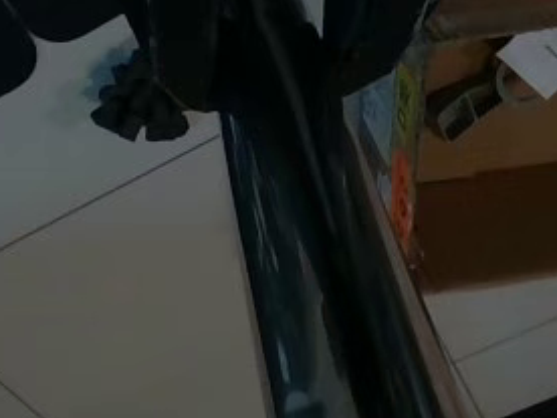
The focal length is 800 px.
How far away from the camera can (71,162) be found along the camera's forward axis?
0.766 meters

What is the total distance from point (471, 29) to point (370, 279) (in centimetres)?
53.6

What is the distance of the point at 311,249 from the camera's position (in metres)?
0.088

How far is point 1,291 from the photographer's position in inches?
33.47

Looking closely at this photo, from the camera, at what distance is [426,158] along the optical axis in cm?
83.9

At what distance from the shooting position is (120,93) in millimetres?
685

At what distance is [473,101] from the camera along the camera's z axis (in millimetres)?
771

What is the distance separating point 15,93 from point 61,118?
49 mm

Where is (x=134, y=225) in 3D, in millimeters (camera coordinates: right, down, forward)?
(-152, 16, 830)

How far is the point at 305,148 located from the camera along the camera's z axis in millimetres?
92

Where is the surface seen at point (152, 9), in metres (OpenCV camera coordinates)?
(-0.013, -0.020, 0.079)

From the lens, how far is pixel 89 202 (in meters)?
0.801

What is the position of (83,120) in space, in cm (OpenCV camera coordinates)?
(-18.3, -8.4, 73.8)

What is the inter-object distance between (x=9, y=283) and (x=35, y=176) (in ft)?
0.480

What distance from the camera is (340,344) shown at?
84 millimetres
